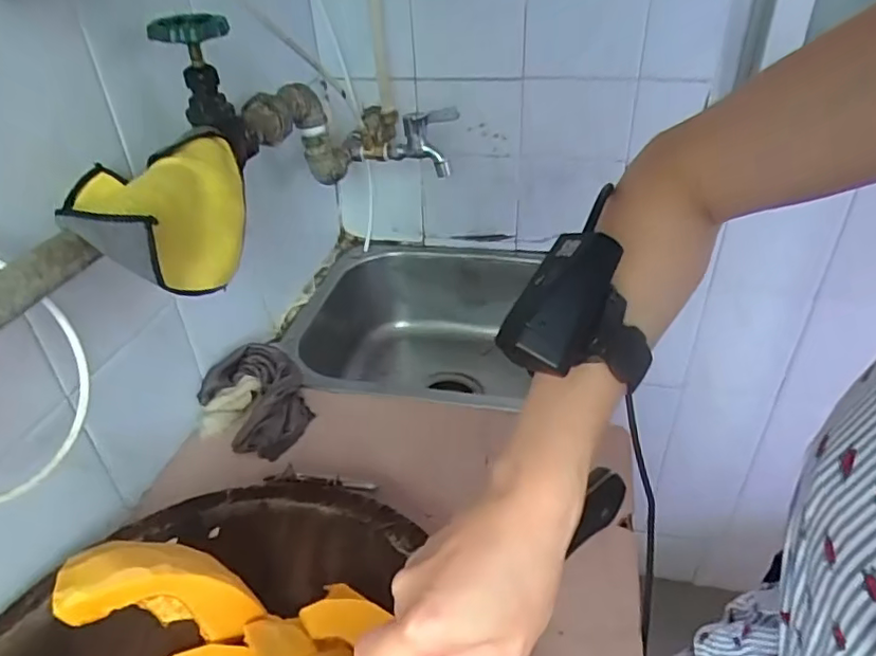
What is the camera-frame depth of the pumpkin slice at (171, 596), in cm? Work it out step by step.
Edge pixels: (53, 587), (266, 611)
Physical size across the view ~ 12.8 cm
Size in pixels = sqrt((266 - 53)**2 + (611 - 587)**2) = 214 px
Focal length ~ 600 px
Depth = focal length * physical size / size in pixels = 600 * 12.8 / 214 = 35.9 cm
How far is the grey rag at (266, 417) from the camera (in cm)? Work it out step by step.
Edge pixels: (227, 355), (293, 445)
Physical size across the view ~ 11.9 cm
Size in pixels = sqrt((293 - 227)**2 + (445 - 355)**2) = 112 px
Depth = focal length * physical size / size in pixels = 600 * 11.9 / 112 = 63.8 cm
